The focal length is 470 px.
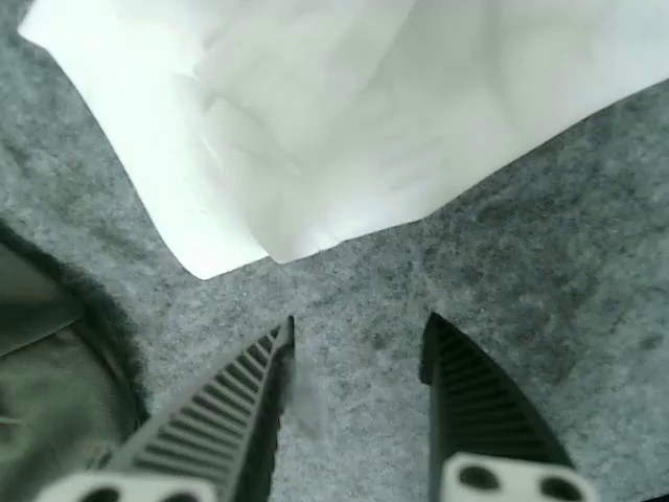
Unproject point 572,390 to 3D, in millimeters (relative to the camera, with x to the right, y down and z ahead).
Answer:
(105, 61, 208)

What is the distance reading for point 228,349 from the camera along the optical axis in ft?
0.583

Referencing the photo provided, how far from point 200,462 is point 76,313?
0.093 metres

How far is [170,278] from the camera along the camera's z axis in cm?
16.0

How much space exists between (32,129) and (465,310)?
0.498 ft

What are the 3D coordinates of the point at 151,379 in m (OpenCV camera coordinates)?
(-0.070, 0.049, 0.182)

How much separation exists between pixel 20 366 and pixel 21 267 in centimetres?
3.0

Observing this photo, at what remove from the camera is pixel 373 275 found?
167 millimetres

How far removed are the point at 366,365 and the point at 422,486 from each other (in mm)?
80

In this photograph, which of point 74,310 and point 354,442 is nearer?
point 74,310

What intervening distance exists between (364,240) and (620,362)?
5.14 inches

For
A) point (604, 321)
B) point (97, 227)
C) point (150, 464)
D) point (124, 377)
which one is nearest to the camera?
point (150, 464)

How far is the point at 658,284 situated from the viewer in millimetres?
182

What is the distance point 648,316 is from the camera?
18.9 cm

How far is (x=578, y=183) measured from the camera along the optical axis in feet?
0.512

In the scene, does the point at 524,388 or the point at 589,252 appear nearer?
the point at 589,252

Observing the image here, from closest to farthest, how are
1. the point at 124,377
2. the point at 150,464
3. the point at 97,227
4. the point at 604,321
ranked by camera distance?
the point at 150,464 → the point at 97,227 → the point at 124,377 → the point at 604,321

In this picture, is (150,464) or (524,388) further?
(524,388)

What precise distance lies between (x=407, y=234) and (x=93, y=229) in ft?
0.329

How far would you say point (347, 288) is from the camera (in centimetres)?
16.9

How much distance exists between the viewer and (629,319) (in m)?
0.189

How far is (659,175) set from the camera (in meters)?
0.158

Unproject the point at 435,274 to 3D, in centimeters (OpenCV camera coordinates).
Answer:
(3.7, 0.8, 16.9)
